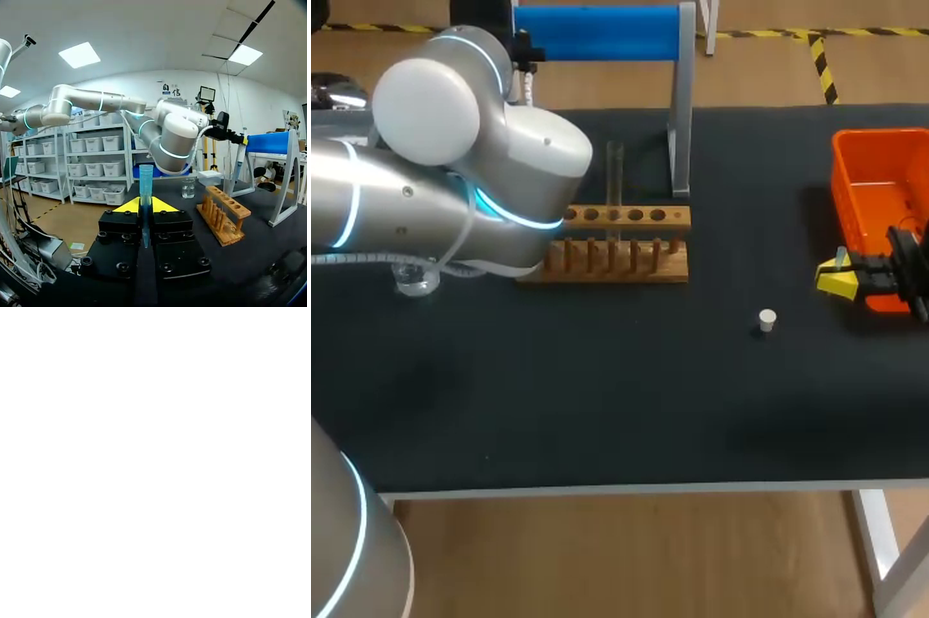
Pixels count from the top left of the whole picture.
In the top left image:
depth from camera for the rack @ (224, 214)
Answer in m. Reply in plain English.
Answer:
Seen from the camera, the rack @ (224, 214) lies at a depth of 0.27 m.
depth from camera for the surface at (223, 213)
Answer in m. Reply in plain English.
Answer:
Seen from the camera, the surface at (223, 213) lies at a depth of 0.28 m.
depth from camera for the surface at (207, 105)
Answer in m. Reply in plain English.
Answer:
Seen from the camera, the surface at (207, 105) lies at a depth of 2.08 m.
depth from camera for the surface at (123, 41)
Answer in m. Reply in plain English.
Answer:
Seen from the camera, the surface at (123, 41) lies at a depth of 1.53 m.
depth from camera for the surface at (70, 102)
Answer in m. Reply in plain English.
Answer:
Seen from the camera, the surface at (70, 102) lies at a depth of 0.49 m.
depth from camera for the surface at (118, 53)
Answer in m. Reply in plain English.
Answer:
Seen from the camera, the surface at (118, 53) lies at a depth of 1.83 m.
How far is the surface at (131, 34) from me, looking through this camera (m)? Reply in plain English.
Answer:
The surface at (131, 34) is at a depth of 1.39 m.
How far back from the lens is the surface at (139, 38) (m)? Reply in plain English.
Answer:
The surface at (139, 38) lies at roughly 1.51 m from the camera.
